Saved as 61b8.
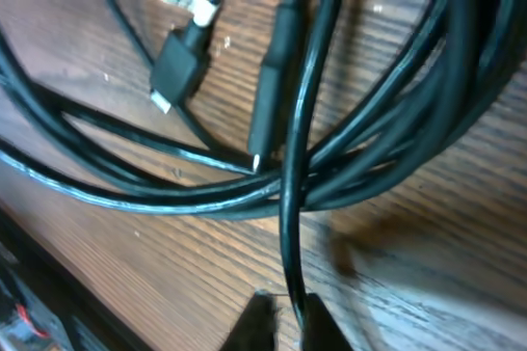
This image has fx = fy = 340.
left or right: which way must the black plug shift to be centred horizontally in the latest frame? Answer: right
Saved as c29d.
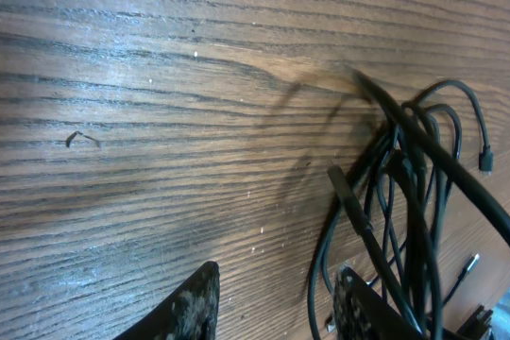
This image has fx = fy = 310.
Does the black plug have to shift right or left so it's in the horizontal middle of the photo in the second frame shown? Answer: left
